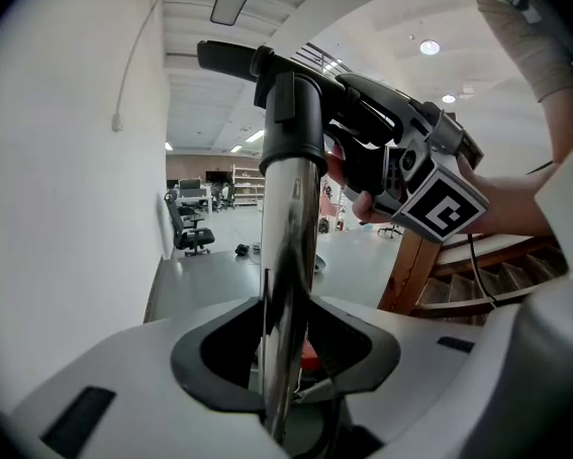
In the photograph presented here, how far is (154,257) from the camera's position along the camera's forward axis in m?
1.28

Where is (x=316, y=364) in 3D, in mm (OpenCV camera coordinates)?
(121, 526, 482)

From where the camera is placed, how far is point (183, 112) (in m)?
2.62

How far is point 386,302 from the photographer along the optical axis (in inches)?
24.77

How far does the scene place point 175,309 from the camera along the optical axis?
99.5 centimetres

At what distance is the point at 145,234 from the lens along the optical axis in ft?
3.65

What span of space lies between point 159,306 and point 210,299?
0.46 m

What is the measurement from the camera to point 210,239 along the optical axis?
207.7 centimetres

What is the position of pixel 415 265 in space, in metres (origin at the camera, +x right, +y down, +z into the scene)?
(0.529, 0.149, 0.516)

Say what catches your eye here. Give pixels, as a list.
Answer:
- black nozzle (289,115)
- shiny metal wand (289,265)

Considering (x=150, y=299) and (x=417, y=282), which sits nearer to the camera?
(x=417, y=282)

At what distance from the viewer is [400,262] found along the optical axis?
56.9 cm

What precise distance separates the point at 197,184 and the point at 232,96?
9.228 feet

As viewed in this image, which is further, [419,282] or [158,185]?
[158,185]

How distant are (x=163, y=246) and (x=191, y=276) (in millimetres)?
750

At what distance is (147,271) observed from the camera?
102.3cm

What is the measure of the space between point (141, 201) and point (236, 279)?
3.975ft

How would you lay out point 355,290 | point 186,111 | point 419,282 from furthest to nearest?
point 186,111 → point 355,290 → point 419,282
